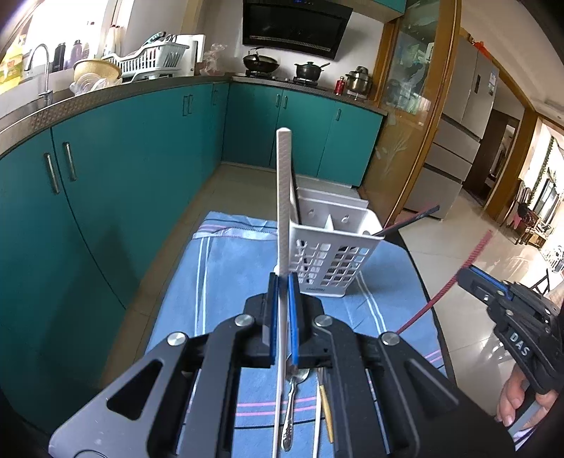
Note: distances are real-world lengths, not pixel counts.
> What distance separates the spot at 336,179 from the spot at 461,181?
134.5 cm
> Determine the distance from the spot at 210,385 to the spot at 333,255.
28.0 cm
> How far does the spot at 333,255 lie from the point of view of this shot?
31.0 cm
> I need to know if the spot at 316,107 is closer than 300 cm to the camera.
yes
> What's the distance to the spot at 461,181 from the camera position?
158.5 cm
